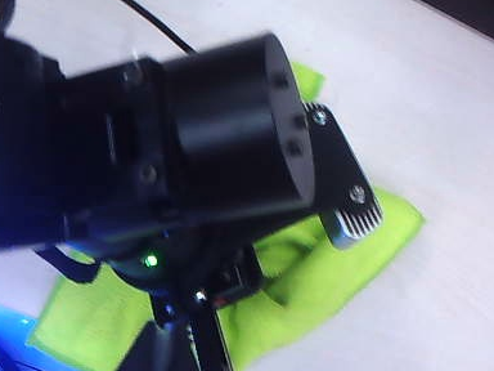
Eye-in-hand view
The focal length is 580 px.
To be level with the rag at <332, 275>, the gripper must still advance eighteen centimetres.
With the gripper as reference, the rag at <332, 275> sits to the right.
